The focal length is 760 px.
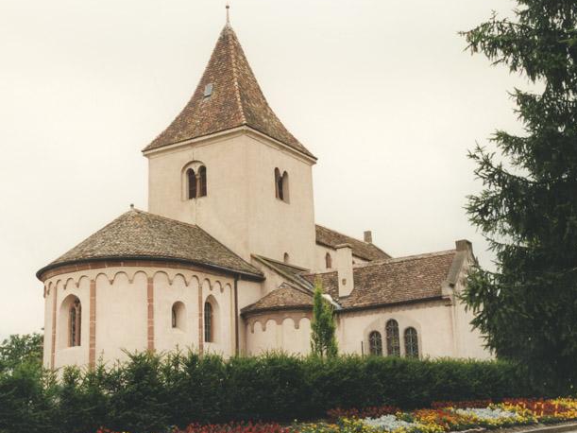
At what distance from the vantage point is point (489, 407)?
77.8ft

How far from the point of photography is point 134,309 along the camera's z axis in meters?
28.5

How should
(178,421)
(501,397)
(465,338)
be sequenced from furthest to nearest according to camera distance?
(465,338), (501,397), (178,421)

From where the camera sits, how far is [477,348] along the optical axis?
104 feet

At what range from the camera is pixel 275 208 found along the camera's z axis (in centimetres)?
3745

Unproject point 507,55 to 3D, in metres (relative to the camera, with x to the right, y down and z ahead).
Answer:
(4.30, -3.16, 14.86)

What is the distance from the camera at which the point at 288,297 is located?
3157cm

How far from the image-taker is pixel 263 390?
66.8ft

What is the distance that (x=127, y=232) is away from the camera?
30636mm

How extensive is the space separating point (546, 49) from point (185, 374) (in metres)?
11.5

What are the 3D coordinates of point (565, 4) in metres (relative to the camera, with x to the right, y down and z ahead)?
(5.34, -4.09, 14.57)

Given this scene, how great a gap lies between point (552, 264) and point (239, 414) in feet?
30.2

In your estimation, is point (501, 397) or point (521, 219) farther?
point (501, 397)

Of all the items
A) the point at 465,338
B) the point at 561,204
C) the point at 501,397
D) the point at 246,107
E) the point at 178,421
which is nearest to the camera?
the point at 561,204

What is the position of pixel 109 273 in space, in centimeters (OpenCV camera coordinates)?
(-674, 214, 2871)

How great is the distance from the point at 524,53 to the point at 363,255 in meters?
31.6

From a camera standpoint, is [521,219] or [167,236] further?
[167,236]

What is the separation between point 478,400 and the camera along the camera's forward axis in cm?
2528

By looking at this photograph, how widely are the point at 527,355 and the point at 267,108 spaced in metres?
27.4

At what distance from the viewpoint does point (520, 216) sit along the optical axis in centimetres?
1483

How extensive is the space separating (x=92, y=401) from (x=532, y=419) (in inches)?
506

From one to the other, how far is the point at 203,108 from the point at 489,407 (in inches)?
876
